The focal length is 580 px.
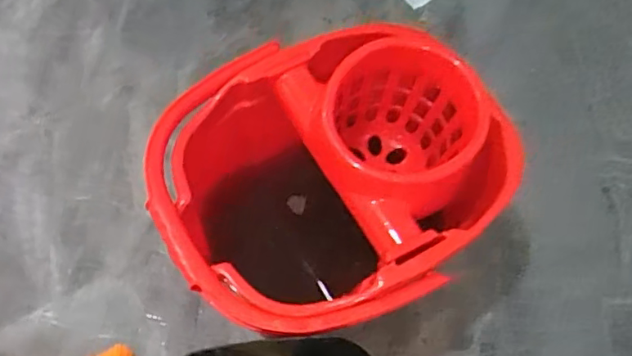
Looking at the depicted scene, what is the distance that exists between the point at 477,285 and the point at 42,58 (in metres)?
0.80

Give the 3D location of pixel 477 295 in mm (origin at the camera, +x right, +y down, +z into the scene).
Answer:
(230, 172, 868)

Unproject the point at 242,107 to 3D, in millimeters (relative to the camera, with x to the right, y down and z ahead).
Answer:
(-88, -82, 684)

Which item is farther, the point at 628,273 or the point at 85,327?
the point at 628,273

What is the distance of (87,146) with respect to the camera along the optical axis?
0.89 meters

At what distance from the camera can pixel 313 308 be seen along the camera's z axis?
562 millimetres

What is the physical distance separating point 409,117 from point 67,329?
1.786 ft

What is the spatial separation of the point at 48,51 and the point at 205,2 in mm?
298

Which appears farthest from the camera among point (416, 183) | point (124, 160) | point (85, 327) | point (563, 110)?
point (563, 110)

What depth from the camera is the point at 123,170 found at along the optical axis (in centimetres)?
87.7

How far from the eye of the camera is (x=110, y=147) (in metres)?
0.89

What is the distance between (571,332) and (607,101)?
39.5 centimetres

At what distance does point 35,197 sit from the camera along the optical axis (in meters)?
0.83

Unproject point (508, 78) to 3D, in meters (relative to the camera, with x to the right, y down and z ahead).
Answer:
(0.307, -0.159, 1.012)

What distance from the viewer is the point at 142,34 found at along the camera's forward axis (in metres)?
1.03

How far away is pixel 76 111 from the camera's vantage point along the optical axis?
3.011ft

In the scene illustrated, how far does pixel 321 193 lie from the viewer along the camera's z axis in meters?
0.84

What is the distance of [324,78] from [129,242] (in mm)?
382

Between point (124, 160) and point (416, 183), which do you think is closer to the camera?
point (416, 183)

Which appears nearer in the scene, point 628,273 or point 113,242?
point 113,242

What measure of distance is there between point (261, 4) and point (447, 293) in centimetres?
60.5

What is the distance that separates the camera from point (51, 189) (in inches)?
33.07

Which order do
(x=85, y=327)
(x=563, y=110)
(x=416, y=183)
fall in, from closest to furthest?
1. (x=416, y=183)
2. (x=85, y=327)
3. (x=563, y=110)
